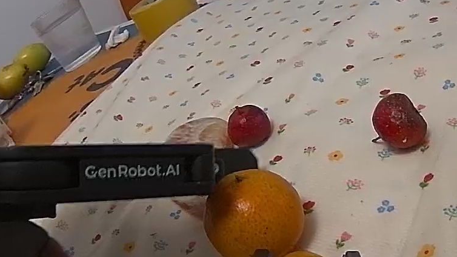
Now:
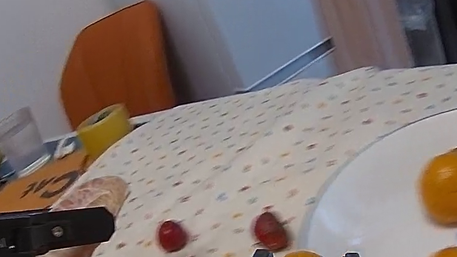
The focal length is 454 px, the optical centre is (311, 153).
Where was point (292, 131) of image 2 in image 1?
[404, 2]
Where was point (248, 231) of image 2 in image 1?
[361, 121]
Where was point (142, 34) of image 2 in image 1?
out of view
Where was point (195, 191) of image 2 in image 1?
[280, 71]
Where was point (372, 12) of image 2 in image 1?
out of view
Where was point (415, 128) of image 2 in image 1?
out of view
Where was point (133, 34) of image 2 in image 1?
out of view
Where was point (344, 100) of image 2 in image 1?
out of view
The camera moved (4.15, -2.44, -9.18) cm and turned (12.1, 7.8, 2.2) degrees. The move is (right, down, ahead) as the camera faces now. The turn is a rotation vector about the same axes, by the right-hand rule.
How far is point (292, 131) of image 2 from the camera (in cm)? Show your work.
Match in image 1: (404, 2)
Lens distortion: too large to triangulate
Depth by eye ≈ 45.1 cm
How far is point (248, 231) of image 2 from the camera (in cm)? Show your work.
Match in image 1: (361, 121)
Lens distortion: small
With the camera's turn undone = (361, 121) rotated by (-12.1, -7.8, -2.2) degrees = (299, 217)
Shift in x = 299 - 248 = 51 px
Pixels from centre = 299 - 311 = -12 px
Depth = (focal length × move right - pixels from centre × move ahead) / shift = (454 × 4.15 - (-12) × (-9.18)) / 51 = (1884.1 - 110.16) / 51 = 1773.94 / 51 = 34.8 cm
